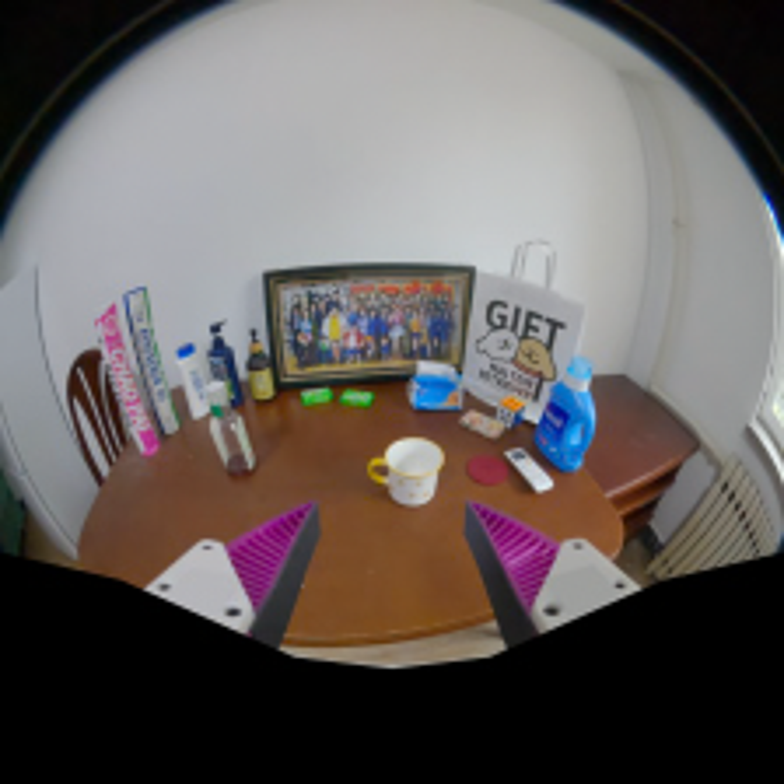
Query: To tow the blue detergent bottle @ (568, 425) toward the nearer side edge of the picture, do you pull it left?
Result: no
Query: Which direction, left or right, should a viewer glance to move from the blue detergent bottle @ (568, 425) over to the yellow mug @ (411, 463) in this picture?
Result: left
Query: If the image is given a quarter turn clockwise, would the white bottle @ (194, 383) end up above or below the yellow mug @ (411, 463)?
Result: above
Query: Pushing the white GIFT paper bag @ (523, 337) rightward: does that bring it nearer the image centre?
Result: no
